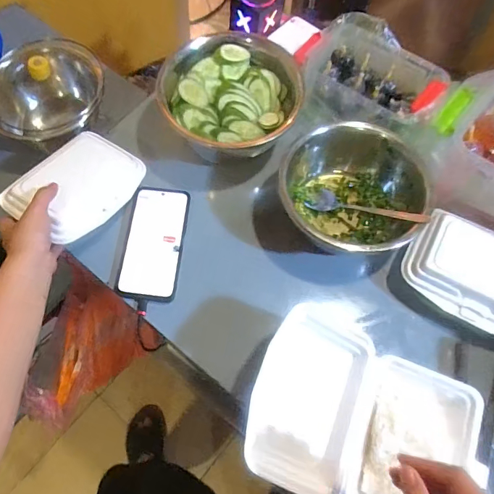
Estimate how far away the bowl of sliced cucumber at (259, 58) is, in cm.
64.3
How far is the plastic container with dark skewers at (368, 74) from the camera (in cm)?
64.2
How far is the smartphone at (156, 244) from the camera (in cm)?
60.0
